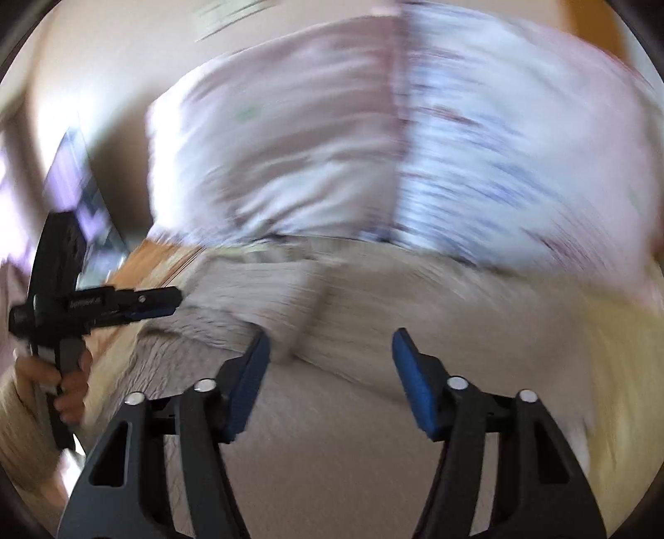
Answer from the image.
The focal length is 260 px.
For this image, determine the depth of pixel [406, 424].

Somewhere near 152 mm.

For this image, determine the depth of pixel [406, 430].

Somewhere near 149 mm.

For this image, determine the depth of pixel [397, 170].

Somewhere near 298 mm.

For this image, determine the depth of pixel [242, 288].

Somewhere near 303 mm.

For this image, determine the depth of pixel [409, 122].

Somewhere near 274 mm.

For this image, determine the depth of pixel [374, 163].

Somewhere near 297 mm.

